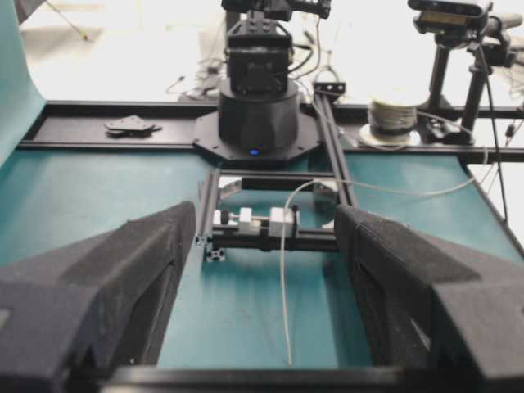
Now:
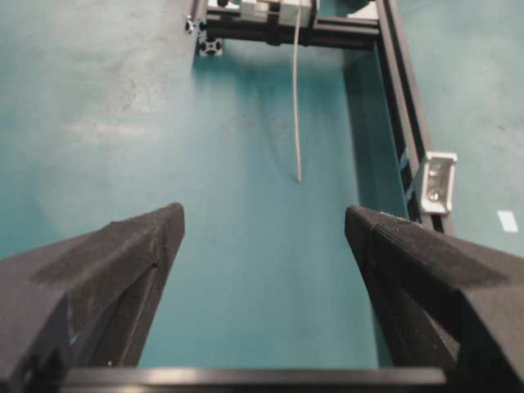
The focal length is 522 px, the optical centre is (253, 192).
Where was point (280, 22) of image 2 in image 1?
[270, 234]
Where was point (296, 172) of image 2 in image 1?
[287, 356]
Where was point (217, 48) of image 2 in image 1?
[220, 255]
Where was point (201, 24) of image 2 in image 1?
[208, 238]
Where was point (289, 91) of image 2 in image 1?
[278, 286]
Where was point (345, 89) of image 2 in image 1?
[324, 285]
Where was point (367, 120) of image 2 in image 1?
[343, 310]
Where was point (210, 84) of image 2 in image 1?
[215, 284]
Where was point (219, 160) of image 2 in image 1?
[224, 348]
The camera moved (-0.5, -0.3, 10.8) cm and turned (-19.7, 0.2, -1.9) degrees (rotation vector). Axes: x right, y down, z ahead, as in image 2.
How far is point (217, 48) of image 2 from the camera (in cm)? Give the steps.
In image 1: (220, 255)
Lens distortion: small
Without the rotation = (220, 255) rotated by (19.7, -0.2, 1.9) degrees = (218, 72)
Parallax in y = 72 − 48 = 24 px
Pixels from centre = 72 − 192 = -120 px
Depth = (focal length × move down − pixels from centre × move ahead) / parallax = (522 × (-0.3) − (-120) × 10.8) / 24 = (-156.6 − (-1296)) / 24 = 1139.4 / 24 = 47.5 cm
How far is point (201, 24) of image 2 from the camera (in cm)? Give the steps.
In image 1: (208, 238)
Lens distortion: small
Without the rotation = (208, 238) rotated by (19.7, -0.2, 1.9) degrees = (206, 54)
Parallax in y = 54 − 24 = 30 px
Pixels from centre = 54 − 192 = -138 px
Depth = (focal length × move down − pixels from centre × move ahead) / parallax = (522 × (-0.3) − (-138) × 10.8) / 30 = (-156.6 − (-1490.4)) / 30 = 1333.8 / 30 = 44.5 cm
